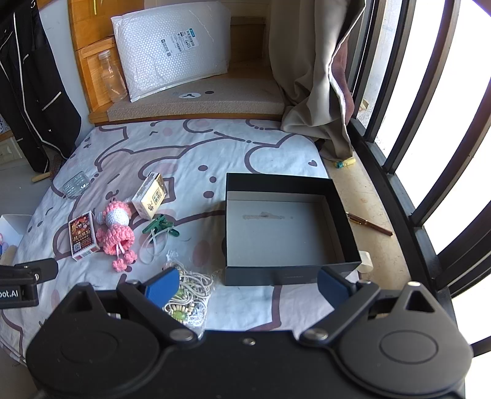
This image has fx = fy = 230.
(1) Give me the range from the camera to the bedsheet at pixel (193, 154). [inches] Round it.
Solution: I'd estimate 21 inches.
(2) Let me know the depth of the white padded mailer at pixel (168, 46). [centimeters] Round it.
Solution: I'd estimate 57 centimeters.
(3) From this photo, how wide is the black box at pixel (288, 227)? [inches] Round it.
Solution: It measures about 8 inches.
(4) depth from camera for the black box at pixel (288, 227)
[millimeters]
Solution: Estimated at 411 millimeters.
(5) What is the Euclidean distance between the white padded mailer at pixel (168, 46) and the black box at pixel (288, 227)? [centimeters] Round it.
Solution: Roughly 68 centimeters in a straight line.
